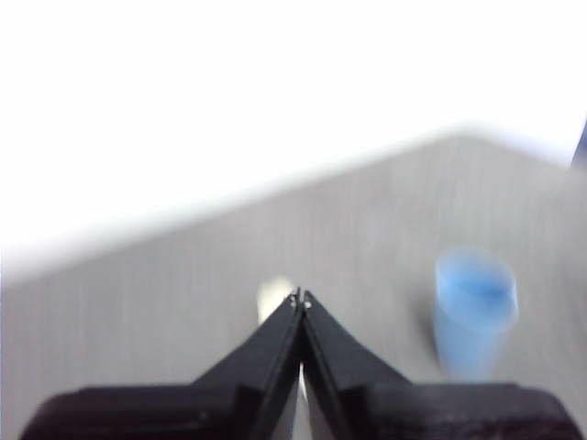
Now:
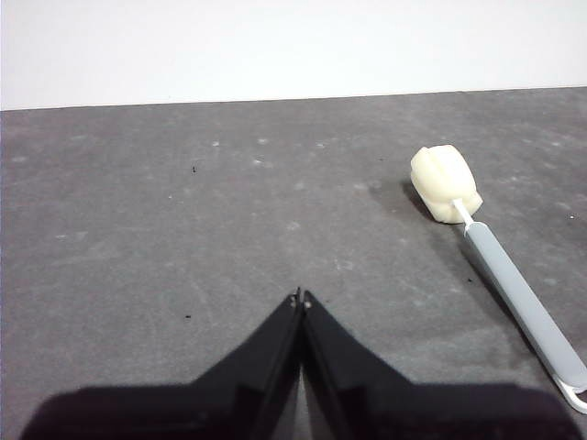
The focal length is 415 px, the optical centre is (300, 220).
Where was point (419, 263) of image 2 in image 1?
hidden
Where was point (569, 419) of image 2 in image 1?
on the gripper
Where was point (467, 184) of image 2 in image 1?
hidden
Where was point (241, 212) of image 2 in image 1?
hidden
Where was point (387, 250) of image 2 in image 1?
hidden
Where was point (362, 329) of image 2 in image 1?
out of view
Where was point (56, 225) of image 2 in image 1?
out of view
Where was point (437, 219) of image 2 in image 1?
hidden
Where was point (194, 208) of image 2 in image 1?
hidden
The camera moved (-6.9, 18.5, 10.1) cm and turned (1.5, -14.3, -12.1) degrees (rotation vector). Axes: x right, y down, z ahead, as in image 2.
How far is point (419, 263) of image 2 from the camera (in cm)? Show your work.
Same point in image 1: hidden, so can't triangulate
Depth by eye ≈ 35.0 cm
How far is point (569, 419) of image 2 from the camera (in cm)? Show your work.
Same point in image 1: it moves with the camera, so can't triangulate
Depth by eye ≈ 5.3 cm
